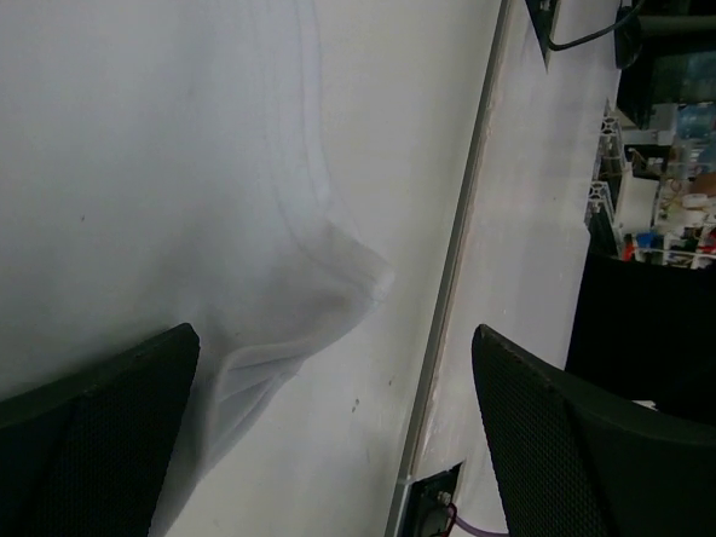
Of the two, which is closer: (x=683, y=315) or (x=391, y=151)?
(x=391, y=151)

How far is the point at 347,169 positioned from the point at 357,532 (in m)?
0.233

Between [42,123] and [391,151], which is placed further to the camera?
[391,151]

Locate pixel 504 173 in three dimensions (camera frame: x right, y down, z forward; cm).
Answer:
(13.3, -8.6, 43.5)

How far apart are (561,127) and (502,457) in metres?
0.566

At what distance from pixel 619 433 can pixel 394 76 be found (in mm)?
242

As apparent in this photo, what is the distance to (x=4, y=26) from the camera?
0.383ft

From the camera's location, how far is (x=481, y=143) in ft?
1.257

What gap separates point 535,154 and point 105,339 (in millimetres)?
470

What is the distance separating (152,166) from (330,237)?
0.329ft

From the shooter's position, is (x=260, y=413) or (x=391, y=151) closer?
(x=260, y=413)

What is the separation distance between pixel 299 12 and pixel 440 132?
0.498 ft

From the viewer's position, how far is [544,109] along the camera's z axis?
0.513 meters

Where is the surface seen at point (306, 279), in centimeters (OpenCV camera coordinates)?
(-2.4, 0.5, 22.5)

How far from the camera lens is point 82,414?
0.277ft

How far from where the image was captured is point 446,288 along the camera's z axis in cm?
37.0

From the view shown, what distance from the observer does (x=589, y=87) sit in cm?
69.5

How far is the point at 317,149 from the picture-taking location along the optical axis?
224mm

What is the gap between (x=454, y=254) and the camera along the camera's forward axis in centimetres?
37.2

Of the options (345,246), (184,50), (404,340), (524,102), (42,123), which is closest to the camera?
(42,123)

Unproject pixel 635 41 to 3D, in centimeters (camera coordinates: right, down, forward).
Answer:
(47.9, -39.1, 82.8)

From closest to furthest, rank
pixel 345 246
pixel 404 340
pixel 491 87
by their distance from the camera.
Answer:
pixel 345 246, pixel 404 340, pixel 491 87

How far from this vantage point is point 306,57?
0.210 metres
